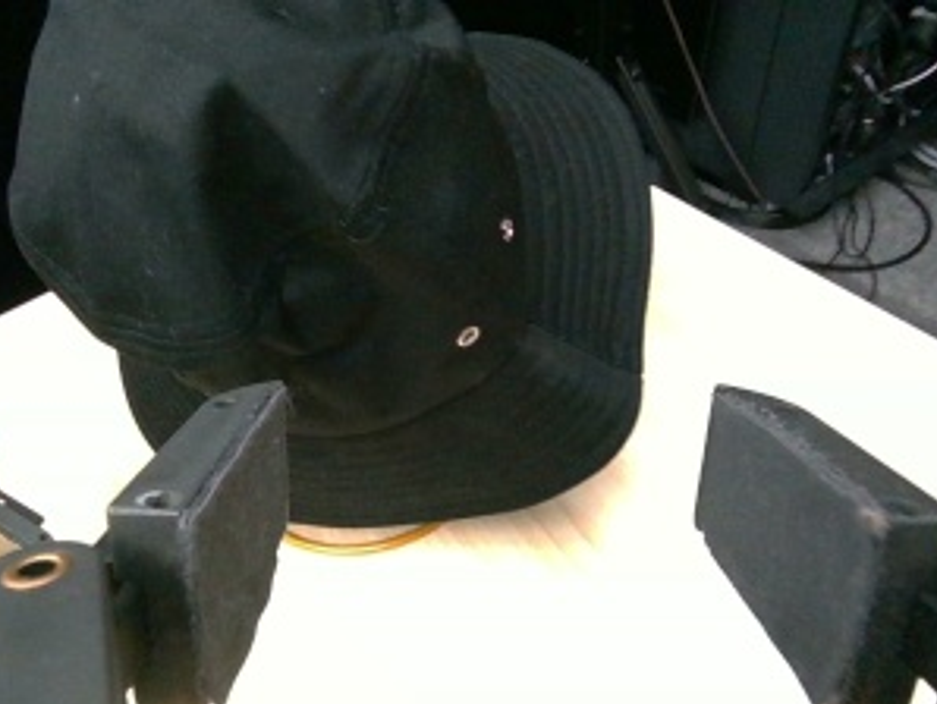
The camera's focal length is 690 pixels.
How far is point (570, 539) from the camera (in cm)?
34.1
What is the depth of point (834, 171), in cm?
137.9
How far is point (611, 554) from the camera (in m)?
0.33
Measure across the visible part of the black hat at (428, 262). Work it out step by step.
Physical size ≈ 23.0 cm
Endpoints: (33, 262), (646, 262)
Size in pixels = 646 - 33 = 613 px
